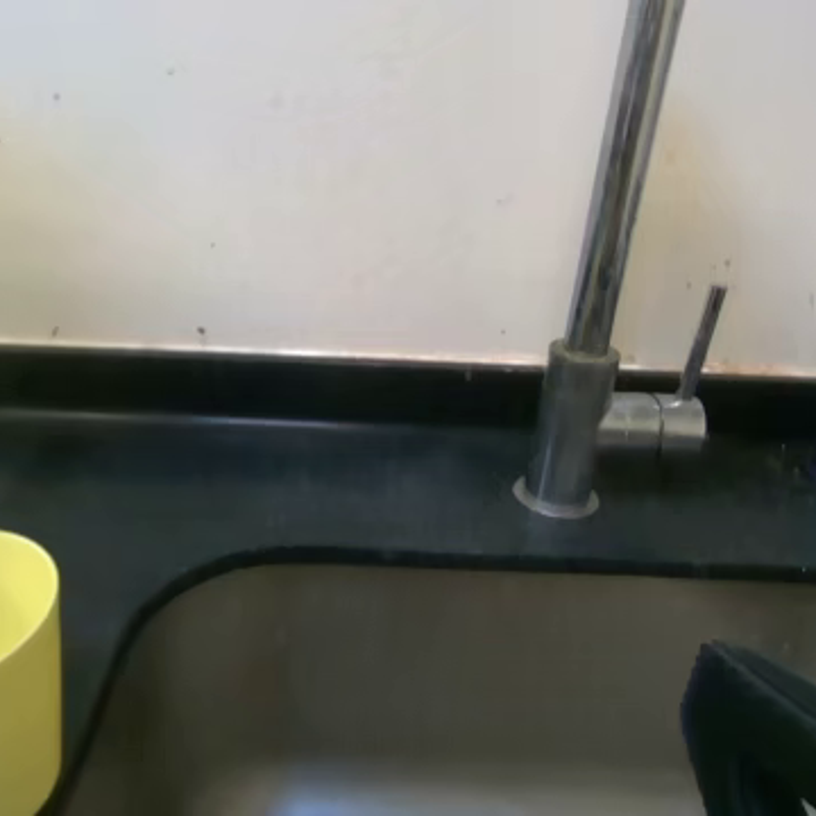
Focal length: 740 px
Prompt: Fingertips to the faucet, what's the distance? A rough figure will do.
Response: 33 centimeters

